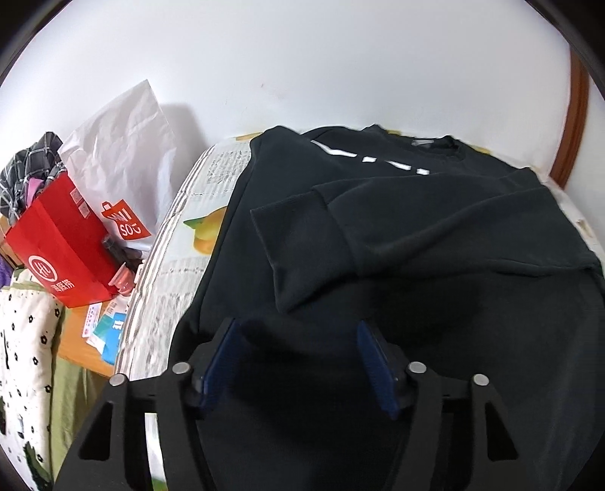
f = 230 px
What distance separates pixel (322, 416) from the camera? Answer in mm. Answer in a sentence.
The range from the camera to pixel (322, 416) is 104 mm.

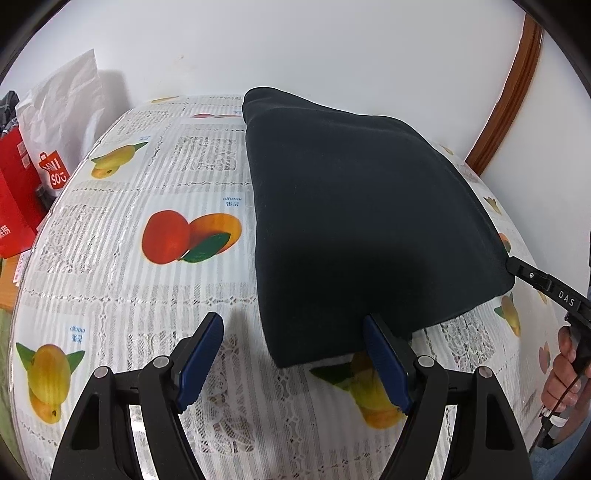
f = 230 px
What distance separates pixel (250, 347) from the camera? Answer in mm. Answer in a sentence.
The range from the camera to pixel (250, 347) is 128 mm.

